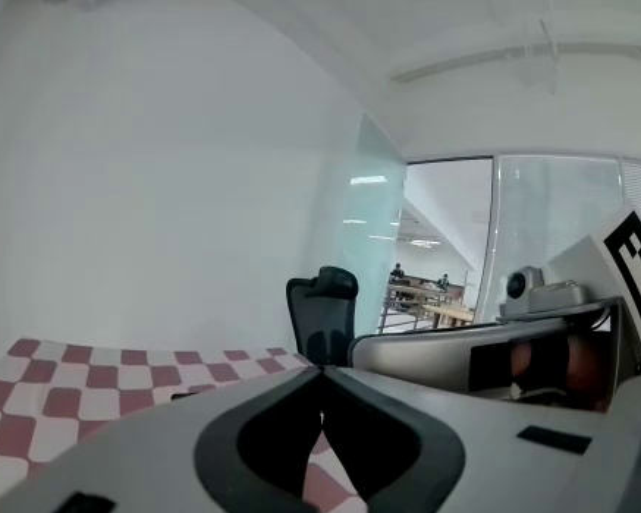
<question>Is it the case that the spot at pixel (267,378) is closer to the camera than the spot at pixel (298,340)?</question>
<answer>Yes.</answer>
<question>If you measured straight from the spot at pixel (285,151) to the spot at pixel (310,147) with a ruler, what would you get?</question>
<answer>Roughly 0.21 metres.</answer>
<question>How far does the spot at pixel (310,147) lie from the point of view of this shot?</question>
<answer>Roughly 1.41 metres.</answer>
<question>What's nearer the camera in this picture, the spot at pixel (285,151) or the spot at pixel (370,157)?</question>
<answer>The spot at pixel (285,151).</answer>
<question>Give me the depth of the spot at pixel (276,321).</question>
<answer>Roughly 1.40 metres.</answer>
<question>Guess how far the spot at pixel (264,330) is from the lens.</question>
<answer>Roughly 1.35 metres.</answer>
